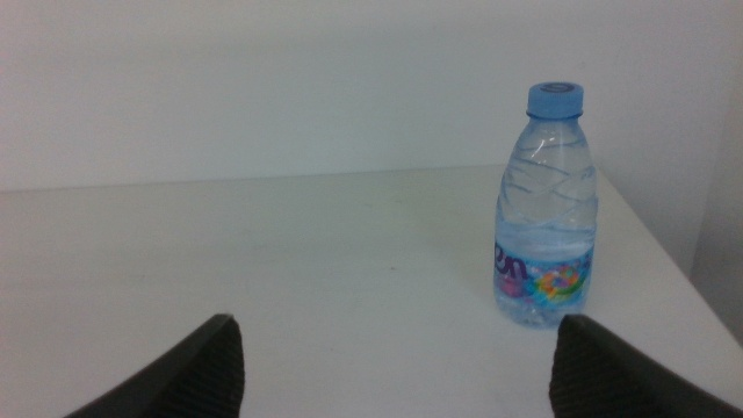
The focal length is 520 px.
Which border of the image, right or left, is farther from the bottle @ (548, 201)?
a) right b) left

b

If you kept only the pixel columns with index below width / 2, would the blue cap @ (555, 96) still be visible?
a) yes b) no

b

To open up the sideways distance to the blue cap @ (555, 96), should the arm shift left or right as seen by the wrist camera?
a) right b) left

b

Say someone nudges the bottle @ (548, 201) straight toward the middle of the picture. Would it slide right or left?
a) right b) left

b

